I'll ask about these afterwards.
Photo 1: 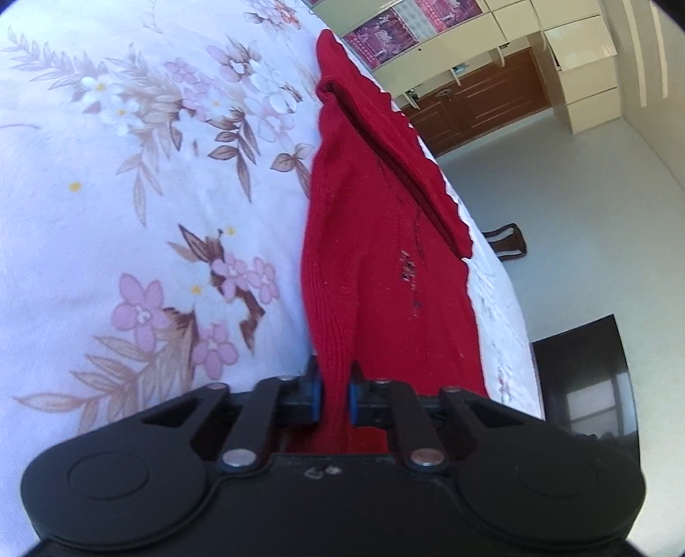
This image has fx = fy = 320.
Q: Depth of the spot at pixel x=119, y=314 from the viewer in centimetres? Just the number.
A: 8.0
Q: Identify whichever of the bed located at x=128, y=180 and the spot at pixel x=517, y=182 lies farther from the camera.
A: spot at pixel x=517, y=182
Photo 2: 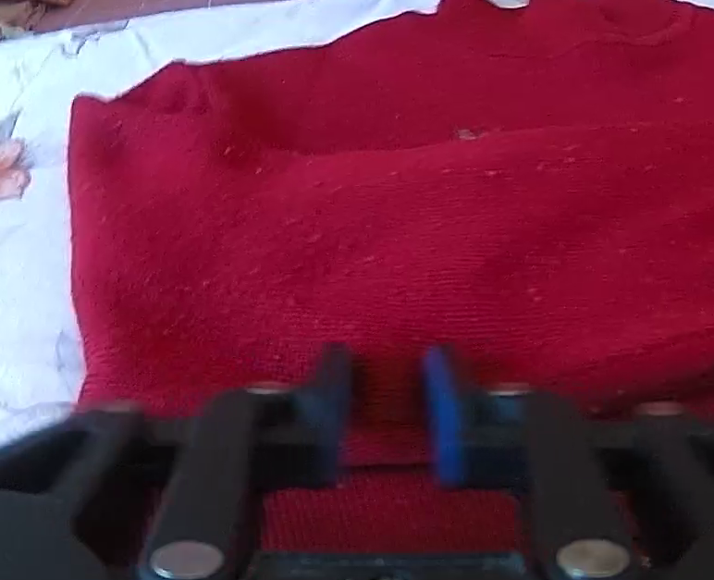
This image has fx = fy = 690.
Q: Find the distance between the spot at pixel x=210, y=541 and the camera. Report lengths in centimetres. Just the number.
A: 6.6
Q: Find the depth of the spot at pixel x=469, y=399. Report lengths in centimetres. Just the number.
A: 10.7
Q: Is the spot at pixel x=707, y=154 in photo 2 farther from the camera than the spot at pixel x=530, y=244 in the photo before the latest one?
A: no
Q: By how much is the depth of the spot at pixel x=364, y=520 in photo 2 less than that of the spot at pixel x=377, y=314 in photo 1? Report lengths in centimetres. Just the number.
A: 7.6
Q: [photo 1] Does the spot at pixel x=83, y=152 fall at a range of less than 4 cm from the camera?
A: no
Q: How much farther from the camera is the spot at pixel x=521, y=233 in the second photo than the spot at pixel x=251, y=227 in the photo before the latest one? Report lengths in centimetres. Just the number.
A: 3.8
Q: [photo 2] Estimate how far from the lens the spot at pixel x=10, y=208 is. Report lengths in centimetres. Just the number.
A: 23.2
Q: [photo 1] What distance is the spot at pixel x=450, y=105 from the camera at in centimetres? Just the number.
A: 265.6
